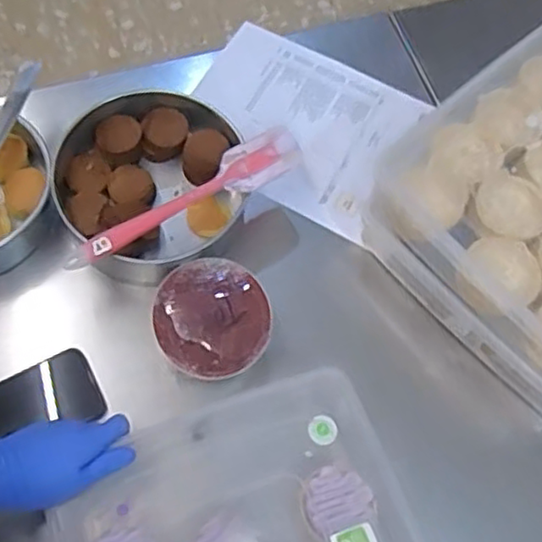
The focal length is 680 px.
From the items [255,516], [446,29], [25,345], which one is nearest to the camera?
[255,516]

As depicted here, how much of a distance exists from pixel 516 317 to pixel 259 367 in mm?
245

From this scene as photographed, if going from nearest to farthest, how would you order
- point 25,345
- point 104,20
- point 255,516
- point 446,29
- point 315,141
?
point 255,516 → point 25,345 → point 315,141 → point 446,29 → point 104,20

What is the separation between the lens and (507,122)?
0.726m

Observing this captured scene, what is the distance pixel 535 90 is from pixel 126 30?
129.9 centimetres

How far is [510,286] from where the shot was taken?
2.155 ft

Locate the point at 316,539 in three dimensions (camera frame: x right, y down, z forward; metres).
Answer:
(0.035, 0.224, 0.611)

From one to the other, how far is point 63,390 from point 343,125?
0.431 meters

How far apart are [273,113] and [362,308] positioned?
0.824 ft

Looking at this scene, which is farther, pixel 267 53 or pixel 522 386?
pixel 267 53

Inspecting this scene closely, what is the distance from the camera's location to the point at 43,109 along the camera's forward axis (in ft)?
2.612

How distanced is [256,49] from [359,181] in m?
0.213

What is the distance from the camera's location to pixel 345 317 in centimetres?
73.6

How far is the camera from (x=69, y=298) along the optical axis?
728 millimetres

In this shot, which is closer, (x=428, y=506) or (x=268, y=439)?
(x=268, y=439)

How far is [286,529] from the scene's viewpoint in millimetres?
611

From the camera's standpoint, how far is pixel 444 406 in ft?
2.410

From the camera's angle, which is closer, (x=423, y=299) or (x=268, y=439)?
(x=268, y=439)

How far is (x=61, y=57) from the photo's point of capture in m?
1.759

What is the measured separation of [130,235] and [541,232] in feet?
1.260

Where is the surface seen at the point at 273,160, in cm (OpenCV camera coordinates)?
(0.2, -11.4, 69.4)

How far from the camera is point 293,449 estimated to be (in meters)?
0.626

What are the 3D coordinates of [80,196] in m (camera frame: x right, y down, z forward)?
(-0.210, -0.083, 0.728)
